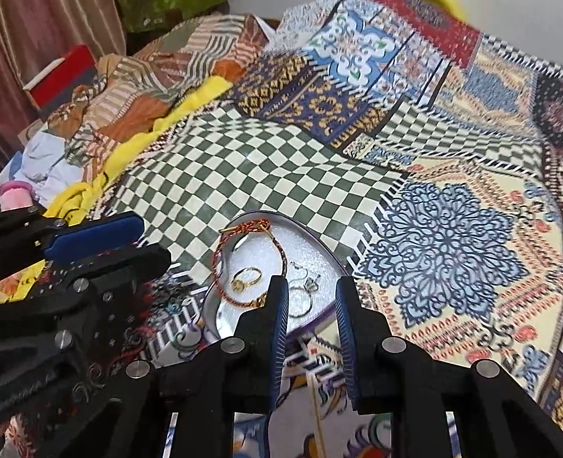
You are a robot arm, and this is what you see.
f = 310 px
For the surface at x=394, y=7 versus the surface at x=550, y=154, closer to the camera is the surface at x=550, y=154.
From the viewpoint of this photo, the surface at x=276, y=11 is one hundred thirty centimetres away.
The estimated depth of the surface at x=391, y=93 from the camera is thirty-eight centimetres.
